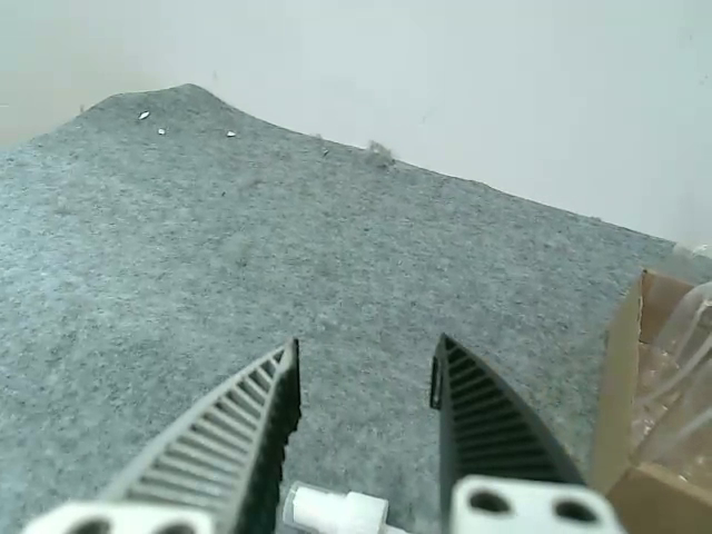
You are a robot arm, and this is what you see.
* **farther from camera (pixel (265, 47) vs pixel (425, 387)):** Pixel (265, 47)
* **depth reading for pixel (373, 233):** 16.1 inches
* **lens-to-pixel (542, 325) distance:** 13.4 inches
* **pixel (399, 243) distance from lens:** 15.8 inches
